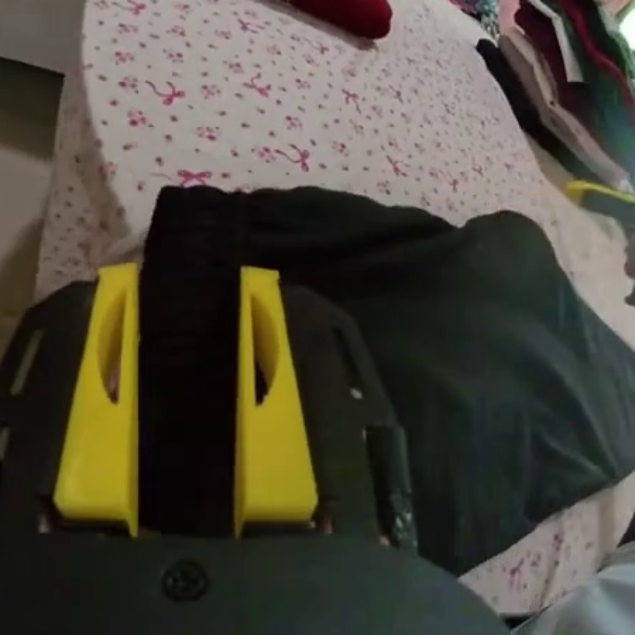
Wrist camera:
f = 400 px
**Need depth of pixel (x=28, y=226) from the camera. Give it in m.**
I'd say 0.843 metres.

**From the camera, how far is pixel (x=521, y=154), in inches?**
I'd estimate 27.9 inches.

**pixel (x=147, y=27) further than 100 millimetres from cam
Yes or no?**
yes

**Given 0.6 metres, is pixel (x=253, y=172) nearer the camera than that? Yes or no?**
yes

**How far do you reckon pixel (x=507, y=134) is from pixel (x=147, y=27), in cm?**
About 67.8 centimetres apart.

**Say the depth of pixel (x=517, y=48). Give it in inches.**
Approximately 30.8 inches.

